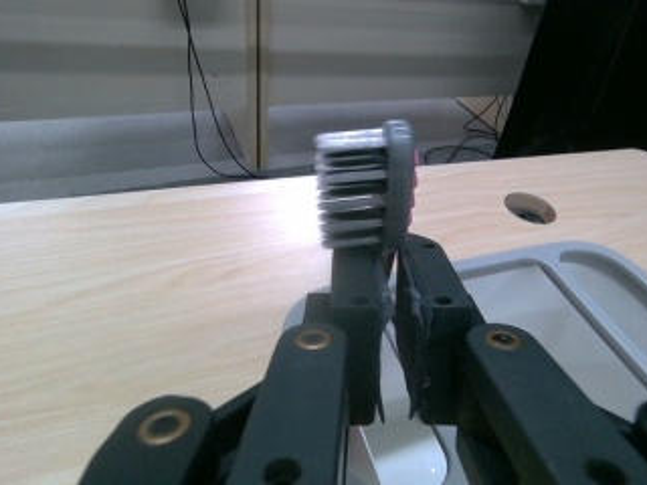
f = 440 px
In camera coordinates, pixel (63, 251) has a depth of 31.3 centimetres.
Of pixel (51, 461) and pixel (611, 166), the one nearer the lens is pixel (51, 461).
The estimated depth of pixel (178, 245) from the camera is 32.8 centimetres.
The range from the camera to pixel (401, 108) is 192.7 centimetres.
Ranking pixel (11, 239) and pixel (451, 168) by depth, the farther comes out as pixel (451, 168).
